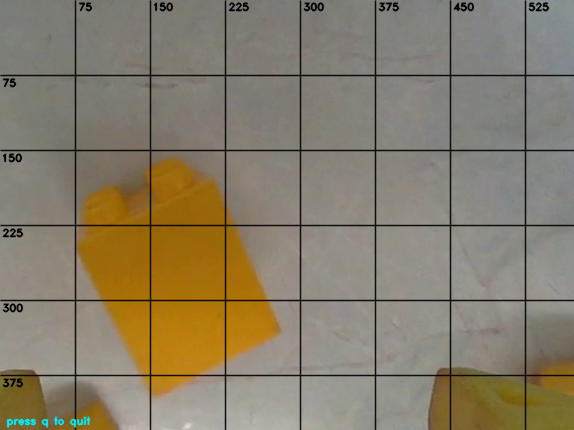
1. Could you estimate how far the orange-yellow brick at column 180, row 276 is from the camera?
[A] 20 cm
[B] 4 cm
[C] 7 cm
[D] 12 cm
D
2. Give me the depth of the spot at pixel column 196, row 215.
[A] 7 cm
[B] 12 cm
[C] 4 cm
B
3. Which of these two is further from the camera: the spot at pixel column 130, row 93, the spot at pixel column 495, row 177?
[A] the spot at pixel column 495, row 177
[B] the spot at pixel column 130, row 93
A
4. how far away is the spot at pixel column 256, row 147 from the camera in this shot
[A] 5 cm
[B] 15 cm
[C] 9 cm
B
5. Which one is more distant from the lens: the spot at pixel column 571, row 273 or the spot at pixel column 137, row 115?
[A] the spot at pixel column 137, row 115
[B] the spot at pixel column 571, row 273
B
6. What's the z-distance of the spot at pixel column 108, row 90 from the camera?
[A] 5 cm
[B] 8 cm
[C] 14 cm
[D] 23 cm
C
